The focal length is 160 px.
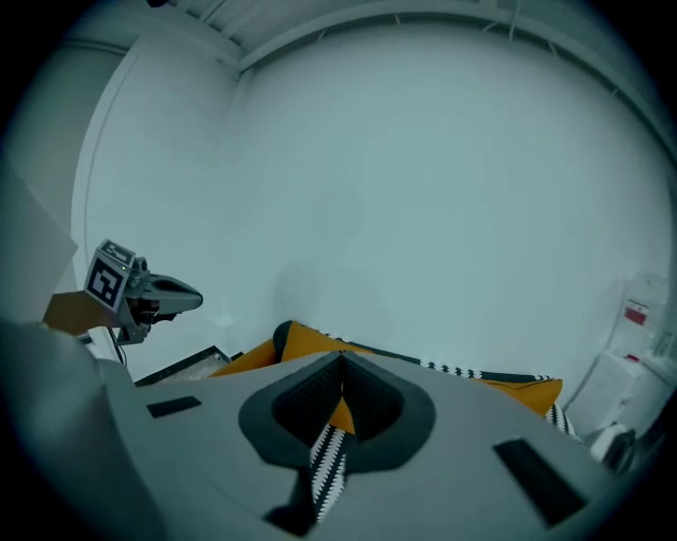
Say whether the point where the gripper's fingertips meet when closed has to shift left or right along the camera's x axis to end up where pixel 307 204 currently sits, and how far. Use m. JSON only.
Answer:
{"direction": "left", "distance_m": 0.165}

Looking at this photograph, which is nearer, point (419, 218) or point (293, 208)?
point (419, 218)

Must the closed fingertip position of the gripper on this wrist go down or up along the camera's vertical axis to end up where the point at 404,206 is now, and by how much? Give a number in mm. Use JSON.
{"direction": "up", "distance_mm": 307}

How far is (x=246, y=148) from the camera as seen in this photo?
0.834m

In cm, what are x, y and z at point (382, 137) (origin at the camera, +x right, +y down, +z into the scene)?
(17.0, -57.3, 55.6)

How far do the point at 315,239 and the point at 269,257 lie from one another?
1.054 feet

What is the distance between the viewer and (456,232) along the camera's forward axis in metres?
0.513

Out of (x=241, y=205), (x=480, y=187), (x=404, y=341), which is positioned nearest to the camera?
(x=480, y=187)

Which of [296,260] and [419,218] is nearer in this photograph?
[419,218]

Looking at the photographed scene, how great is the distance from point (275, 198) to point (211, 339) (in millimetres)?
1296

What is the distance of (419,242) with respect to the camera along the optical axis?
1.885 feet

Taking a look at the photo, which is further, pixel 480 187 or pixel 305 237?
pixel 305 237

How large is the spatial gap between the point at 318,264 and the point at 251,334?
30.48 inches

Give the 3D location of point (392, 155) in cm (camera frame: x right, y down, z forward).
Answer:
(20.6, -47.5, 55.6)

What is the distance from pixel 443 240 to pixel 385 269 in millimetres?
254

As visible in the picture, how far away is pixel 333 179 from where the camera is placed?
66.7cm

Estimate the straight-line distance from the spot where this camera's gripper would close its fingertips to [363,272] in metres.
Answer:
0.583

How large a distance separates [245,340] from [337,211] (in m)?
1.128

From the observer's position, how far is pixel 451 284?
1.792ft

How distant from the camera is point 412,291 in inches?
23.98

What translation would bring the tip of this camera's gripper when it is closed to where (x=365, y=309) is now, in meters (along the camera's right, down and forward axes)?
(0.109, 0.115, 0.589)

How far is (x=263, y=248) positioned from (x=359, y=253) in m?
0.562

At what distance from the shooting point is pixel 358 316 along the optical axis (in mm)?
712

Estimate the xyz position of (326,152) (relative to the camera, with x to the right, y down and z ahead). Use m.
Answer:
(-0.078, -0.569, 0.659)

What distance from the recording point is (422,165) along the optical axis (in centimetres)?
51.8

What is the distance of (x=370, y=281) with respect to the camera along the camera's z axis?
26.47 inches

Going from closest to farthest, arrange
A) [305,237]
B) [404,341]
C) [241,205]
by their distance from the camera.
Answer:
1. [404,341]
2. [305,237]
3. [241,205]
